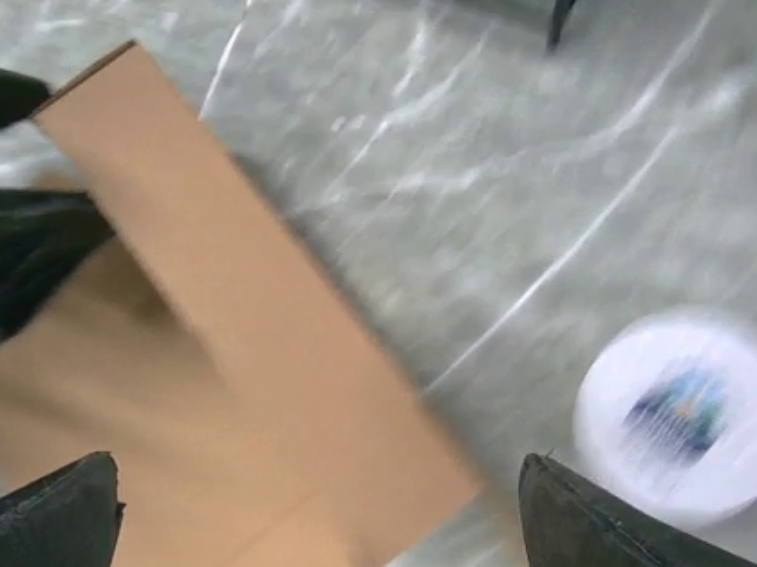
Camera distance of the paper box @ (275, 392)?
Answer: 250 mm.
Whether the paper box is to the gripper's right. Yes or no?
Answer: No.
